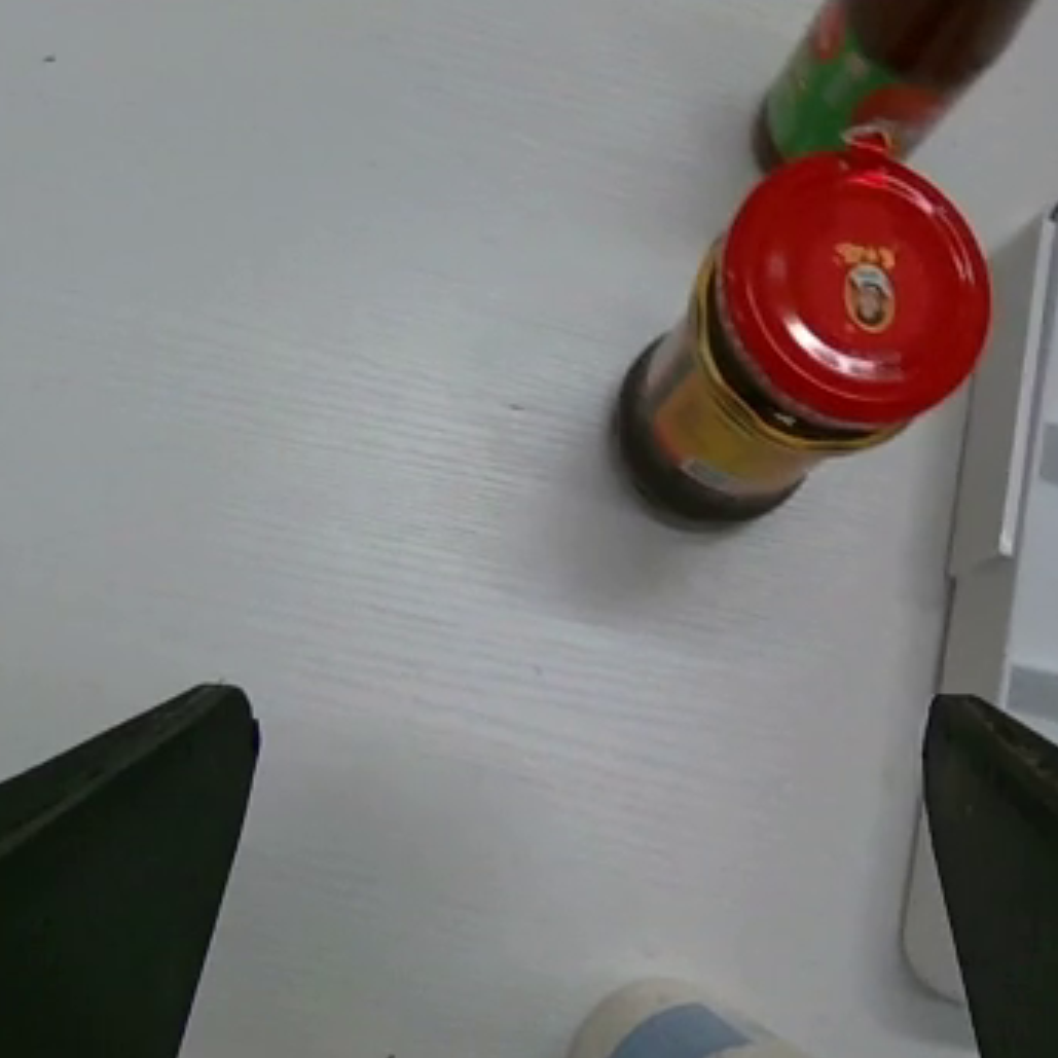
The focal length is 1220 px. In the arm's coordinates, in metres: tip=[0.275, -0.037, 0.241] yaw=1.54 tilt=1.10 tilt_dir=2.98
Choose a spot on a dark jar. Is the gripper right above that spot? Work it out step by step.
Dark jar: pixel (837, 322)
Where the gripper would land: (423, 778)
Error right in the picture ≈ 0.077 m
Error up in the picture ≈ 0.098 m
Picture right, in the arm's axes = (cos(yaw), sin(yaw)) = (cos(1.54), sin(1.54)) = (0.031, 1.000)
Picture up, in the arm's axes = (-sin(yaw), cos(yaw)) = (-1.000, 0.031)
Move = error right × picture right + error up × picture up = 0.077 × (0.031, 1.000) + 0.098 × (-1.000, 0.031) = (-0.096, 0.080) m
Target = tip + move = (0.275, -0.037) + (-0.096, 0.080) = (0.179, 0.043) m
Length of the move = √((-0.096)² + 0.080²) = 0.125 m
Lined up (within 0.02 m)? 0.125 ≥ 0.02, so no
